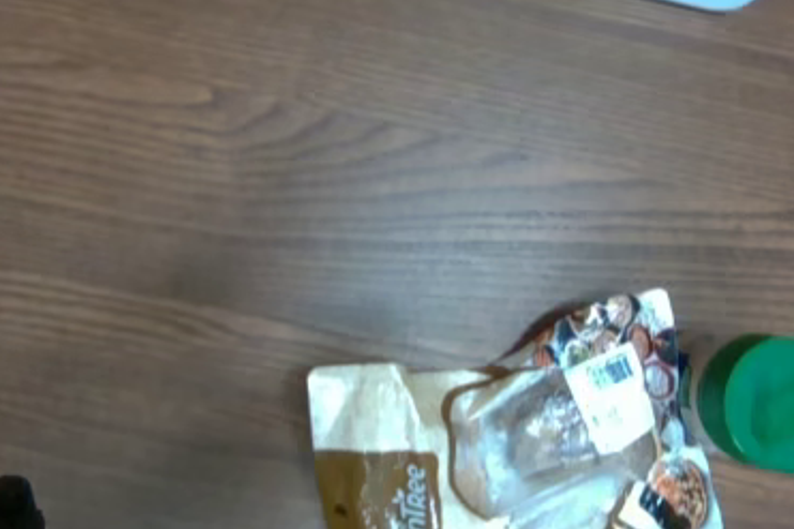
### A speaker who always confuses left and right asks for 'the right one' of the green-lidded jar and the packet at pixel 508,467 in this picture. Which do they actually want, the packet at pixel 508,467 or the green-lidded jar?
The packet.

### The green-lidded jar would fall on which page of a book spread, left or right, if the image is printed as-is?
Right.

